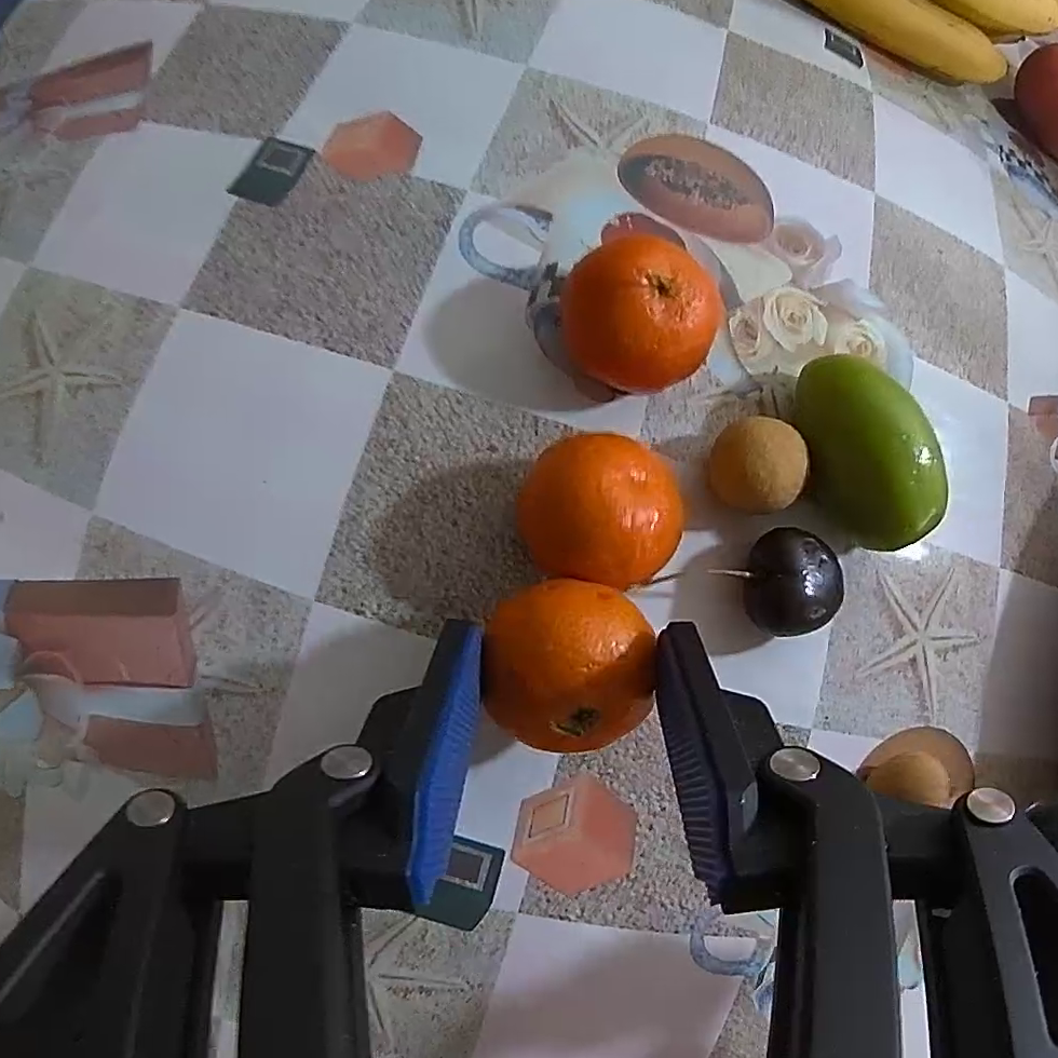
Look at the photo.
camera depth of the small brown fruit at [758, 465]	6 in
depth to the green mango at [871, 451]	6 in
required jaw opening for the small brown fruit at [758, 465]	1 in
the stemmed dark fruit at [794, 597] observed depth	6 in
